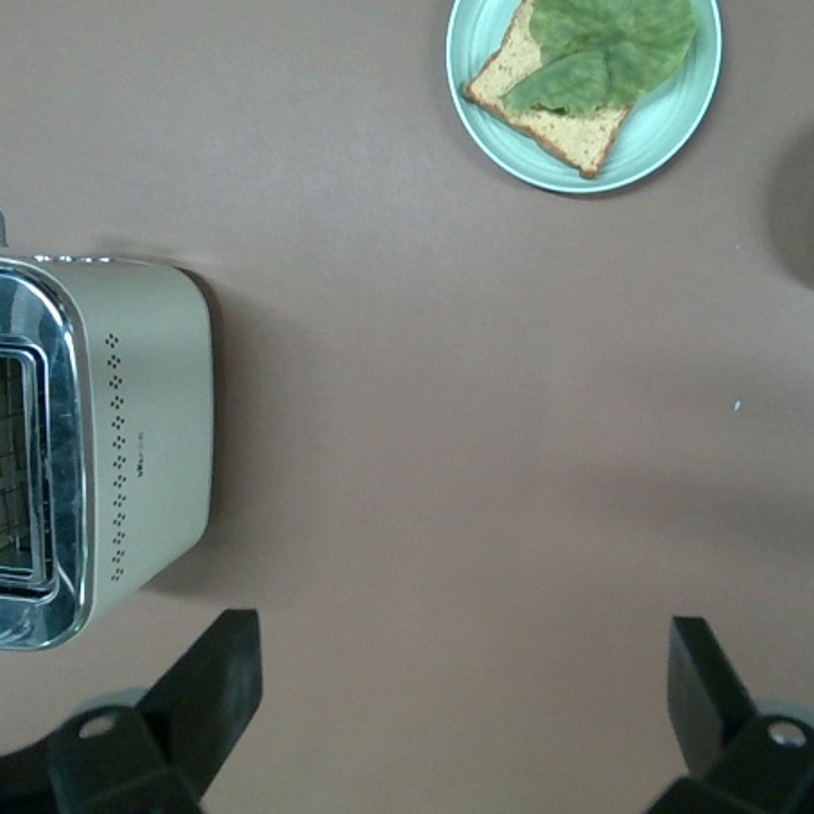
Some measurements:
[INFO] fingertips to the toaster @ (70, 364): 14.0 inches
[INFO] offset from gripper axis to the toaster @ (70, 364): 9.8 inches left and 2.2 inches up
